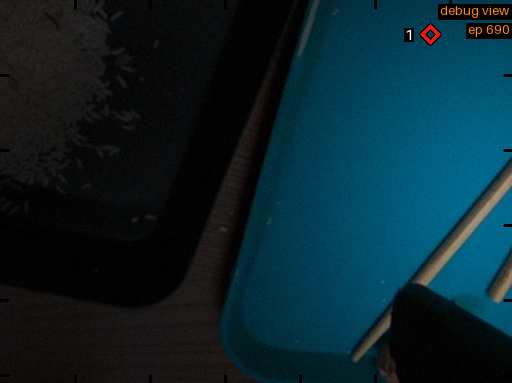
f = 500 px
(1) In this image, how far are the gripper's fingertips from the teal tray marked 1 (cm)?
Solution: Approximately 20.3 centimeters.
